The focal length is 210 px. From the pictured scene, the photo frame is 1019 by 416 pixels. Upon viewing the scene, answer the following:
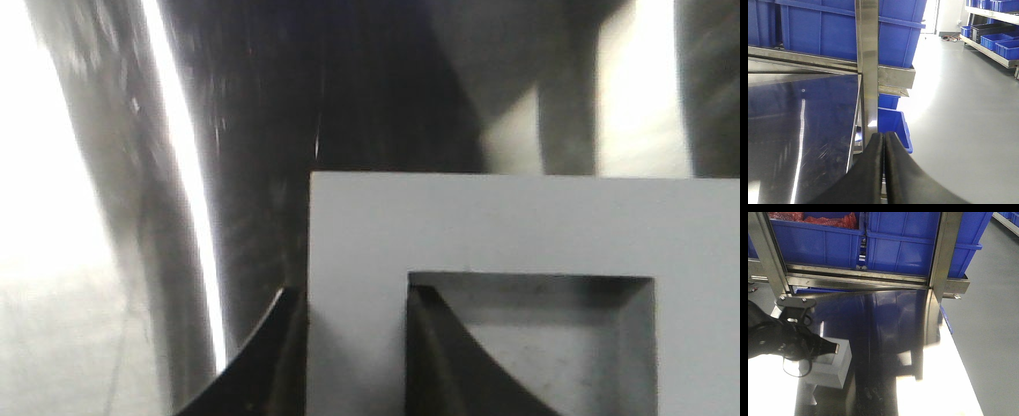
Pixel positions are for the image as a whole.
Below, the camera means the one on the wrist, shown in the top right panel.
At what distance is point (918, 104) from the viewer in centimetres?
214.0

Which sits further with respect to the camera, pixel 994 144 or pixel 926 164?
pixel 994 144

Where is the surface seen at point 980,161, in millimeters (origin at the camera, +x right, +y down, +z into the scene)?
(654, 446, 1429)

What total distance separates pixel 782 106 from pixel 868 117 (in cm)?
31.9

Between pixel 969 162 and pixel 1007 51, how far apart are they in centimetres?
198.2

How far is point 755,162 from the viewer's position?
1.044 feet

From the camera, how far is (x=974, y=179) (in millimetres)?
1284

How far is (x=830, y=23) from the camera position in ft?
2.243

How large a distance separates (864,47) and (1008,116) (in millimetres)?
1839

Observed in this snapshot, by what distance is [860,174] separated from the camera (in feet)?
0.245

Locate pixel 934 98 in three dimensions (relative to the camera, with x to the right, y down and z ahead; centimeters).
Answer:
(55.7, 4.1, 226.8)

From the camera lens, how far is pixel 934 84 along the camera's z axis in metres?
2.628

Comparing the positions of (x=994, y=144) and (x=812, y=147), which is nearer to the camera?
(x=812, y=147)

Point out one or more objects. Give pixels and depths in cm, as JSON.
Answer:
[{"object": "blue bin", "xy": [893, 124], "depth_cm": 128.1}, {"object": "steel post", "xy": [868, 64], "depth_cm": 64.6}]

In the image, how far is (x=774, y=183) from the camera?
0.286 metres

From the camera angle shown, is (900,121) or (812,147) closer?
(812,147)

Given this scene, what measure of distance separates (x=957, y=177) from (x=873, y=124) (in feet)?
2.771

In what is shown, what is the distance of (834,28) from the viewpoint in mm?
691
